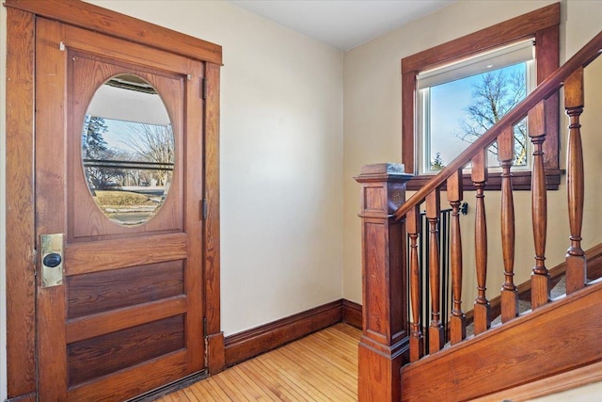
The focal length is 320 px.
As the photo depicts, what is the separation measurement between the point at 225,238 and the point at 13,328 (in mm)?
1205

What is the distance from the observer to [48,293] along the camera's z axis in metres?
1.66

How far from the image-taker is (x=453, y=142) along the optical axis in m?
2.46

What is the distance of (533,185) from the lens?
1.14 metres

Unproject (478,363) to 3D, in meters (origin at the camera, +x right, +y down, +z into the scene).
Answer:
(0.72, 0.66, 1.27)

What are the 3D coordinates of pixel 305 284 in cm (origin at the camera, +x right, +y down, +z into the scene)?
(4, 76, 285)

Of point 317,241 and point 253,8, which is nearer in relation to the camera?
point 253,8

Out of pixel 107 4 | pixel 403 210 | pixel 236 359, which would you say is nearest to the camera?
pixel 403 210

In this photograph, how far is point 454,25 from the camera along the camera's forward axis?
7.68 feet

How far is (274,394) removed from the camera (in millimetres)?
1972

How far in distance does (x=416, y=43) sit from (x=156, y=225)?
2.42 m

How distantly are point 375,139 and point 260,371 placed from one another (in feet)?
6.92

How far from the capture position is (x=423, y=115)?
103 inches

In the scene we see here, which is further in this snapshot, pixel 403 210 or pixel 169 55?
pixel 169 55

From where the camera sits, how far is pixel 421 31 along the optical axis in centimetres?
253

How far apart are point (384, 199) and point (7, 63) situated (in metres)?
1.94

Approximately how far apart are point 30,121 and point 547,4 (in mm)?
3000

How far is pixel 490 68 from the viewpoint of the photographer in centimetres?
220

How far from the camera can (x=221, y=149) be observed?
7.48ft

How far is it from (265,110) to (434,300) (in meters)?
1.84

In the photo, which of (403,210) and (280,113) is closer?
(403,210)

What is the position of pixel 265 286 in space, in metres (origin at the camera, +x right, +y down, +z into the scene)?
(-0.29, 0.70, 2.56)

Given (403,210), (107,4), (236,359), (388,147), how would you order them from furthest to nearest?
(388,147), (236,359), (107,4), (403,210)
